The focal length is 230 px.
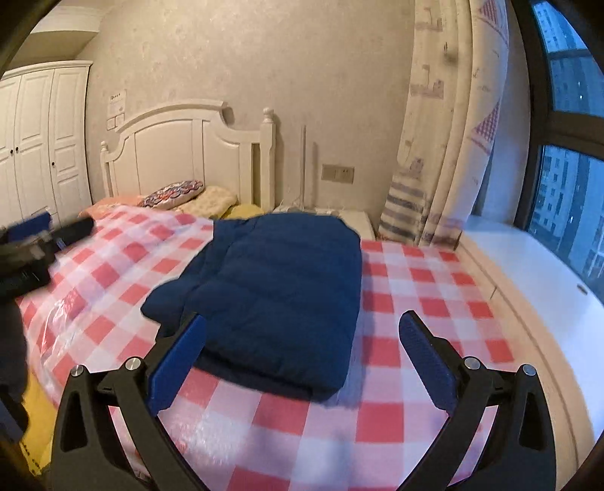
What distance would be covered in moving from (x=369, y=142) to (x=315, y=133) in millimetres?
290

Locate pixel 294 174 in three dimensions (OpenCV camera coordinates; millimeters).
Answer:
(-53, -415, 1245)

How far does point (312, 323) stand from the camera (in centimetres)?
23.1

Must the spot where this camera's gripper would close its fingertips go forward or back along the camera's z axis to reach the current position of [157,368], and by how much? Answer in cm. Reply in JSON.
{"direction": "back", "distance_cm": 6.7}

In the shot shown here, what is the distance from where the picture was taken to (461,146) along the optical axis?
1.469 ft

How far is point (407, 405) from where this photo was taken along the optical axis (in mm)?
216

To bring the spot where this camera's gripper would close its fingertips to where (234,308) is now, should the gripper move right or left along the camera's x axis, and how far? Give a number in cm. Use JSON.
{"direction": "left", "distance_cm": 7.3}

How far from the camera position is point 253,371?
234 mm

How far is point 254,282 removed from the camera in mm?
257

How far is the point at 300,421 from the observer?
20.8 centimetres

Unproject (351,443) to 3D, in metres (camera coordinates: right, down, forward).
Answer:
(0.051, 0.207, 0.182)

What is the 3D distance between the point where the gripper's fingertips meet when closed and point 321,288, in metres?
0.14

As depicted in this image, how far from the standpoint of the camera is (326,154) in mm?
1174

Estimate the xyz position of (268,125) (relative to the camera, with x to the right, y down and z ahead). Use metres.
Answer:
(-0.185, -0.644, 1.083)

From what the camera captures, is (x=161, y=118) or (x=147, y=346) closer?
(x=147, y=346)

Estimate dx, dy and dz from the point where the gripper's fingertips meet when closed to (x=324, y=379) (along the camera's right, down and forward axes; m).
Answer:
(0.018, 0.088, 0.070)

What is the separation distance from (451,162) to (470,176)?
2.52 inches

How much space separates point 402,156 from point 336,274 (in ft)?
2.64

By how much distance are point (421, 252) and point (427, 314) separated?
0.24m

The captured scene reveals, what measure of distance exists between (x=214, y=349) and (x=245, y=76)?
1367 mm

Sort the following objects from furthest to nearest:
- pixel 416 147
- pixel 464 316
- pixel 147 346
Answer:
pixel 416 147 > pixel 464 316 > pixel 147 346

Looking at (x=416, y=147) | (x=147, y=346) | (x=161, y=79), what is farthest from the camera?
(x=161, y=79)

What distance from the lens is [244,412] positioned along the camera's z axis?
0.21m

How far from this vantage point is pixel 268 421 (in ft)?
0.67

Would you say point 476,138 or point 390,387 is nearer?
point 390,387

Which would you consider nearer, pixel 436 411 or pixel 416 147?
pixel 436 411

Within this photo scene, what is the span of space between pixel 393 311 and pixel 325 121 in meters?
1.06
